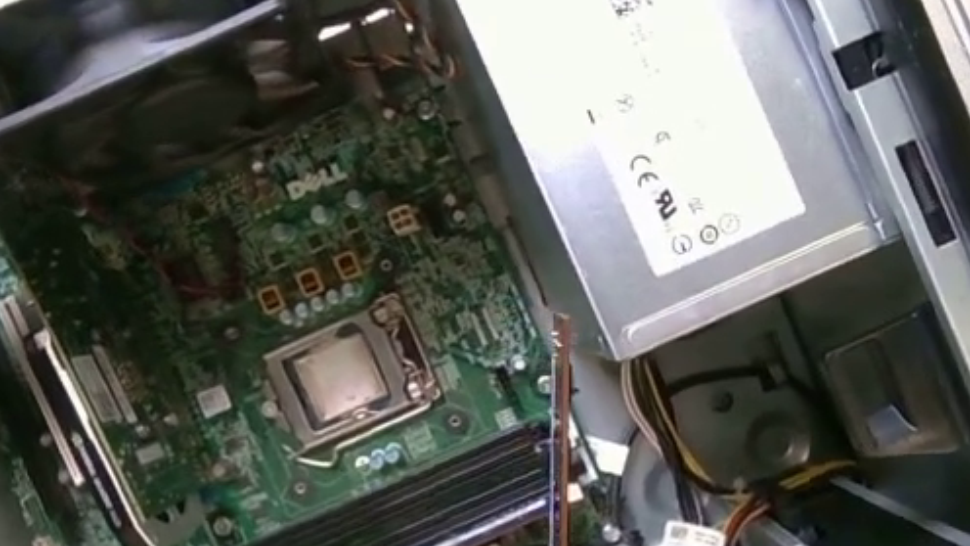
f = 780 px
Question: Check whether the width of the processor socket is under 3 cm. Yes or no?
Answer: No.

